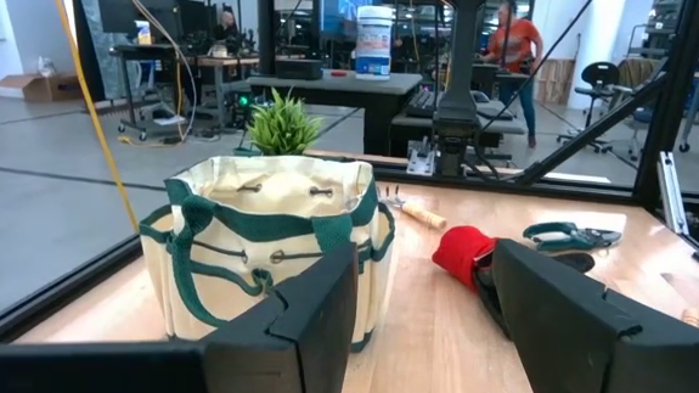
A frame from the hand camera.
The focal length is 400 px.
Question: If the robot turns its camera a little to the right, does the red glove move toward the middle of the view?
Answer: yes

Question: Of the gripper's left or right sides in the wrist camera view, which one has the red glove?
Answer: right

